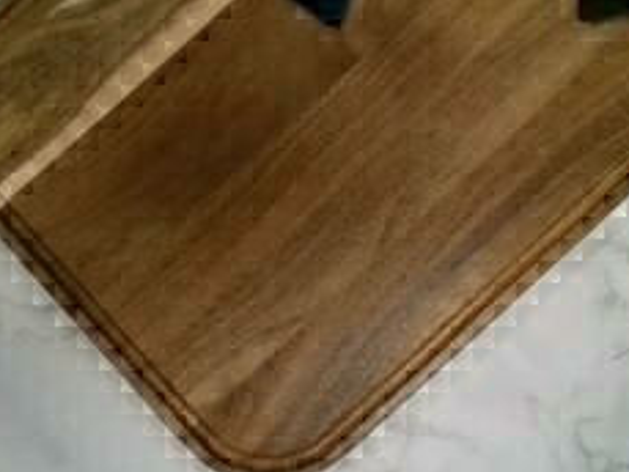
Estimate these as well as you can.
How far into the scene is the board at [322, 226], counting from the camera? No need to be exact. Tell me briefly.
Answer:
About 455 mm.
